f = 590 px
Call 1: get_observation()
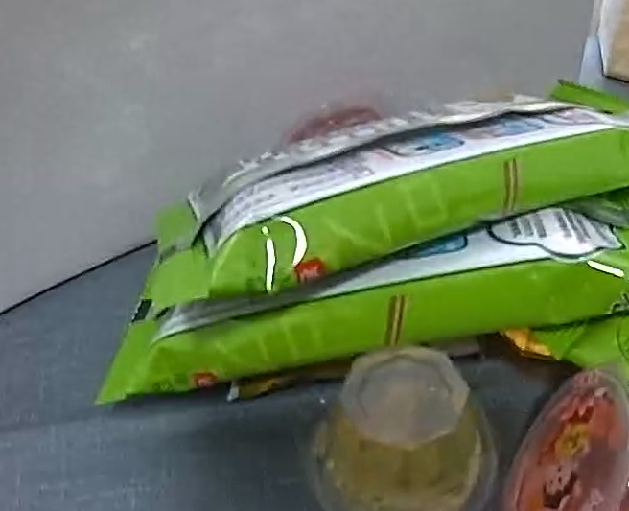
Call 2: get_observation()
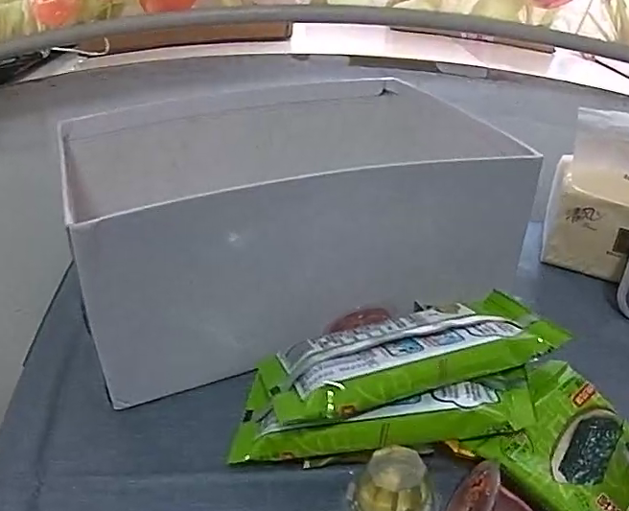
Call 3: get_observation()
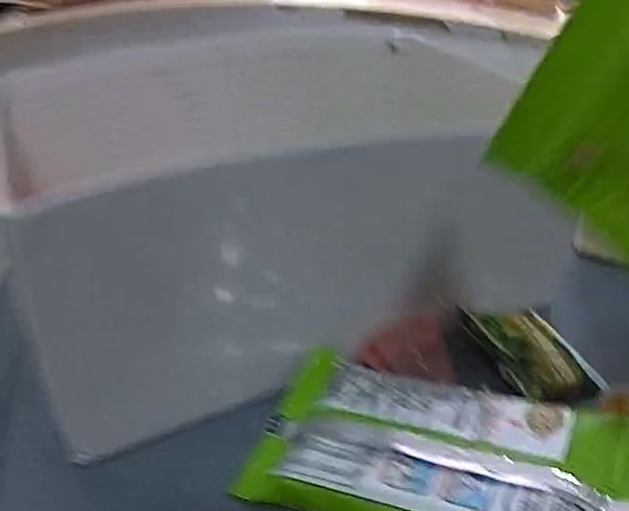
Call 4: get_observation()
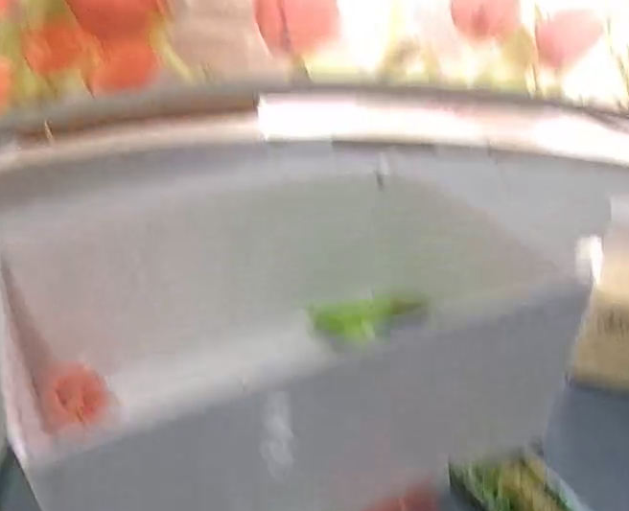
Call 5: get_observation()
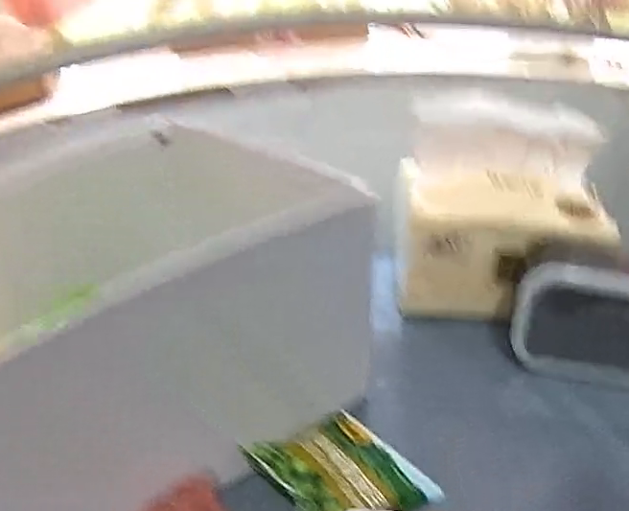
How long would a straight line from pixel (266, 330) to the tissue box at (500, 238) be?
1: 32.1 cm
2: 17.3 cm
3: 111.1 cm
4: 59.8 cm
2
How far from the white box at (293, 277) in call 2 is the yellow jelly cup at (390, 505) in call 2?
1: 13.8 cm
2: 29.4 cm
1
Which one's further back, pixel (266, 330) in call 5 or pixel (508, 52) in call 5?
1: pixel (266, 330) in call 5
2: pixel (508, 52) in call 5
2
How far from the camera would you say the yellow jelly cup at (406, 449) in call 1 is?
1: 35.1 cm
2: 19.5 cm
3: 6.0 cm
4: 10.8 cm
4
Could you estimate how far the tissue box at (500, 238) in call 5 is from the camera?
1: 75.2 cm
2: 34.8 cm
2
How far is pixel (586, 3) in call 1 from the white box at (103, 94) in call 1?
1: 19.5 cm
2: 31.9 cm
1
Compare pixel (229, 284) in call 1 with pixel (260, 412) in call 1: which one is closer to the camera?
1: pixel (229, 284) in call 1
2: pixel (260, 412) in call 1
1
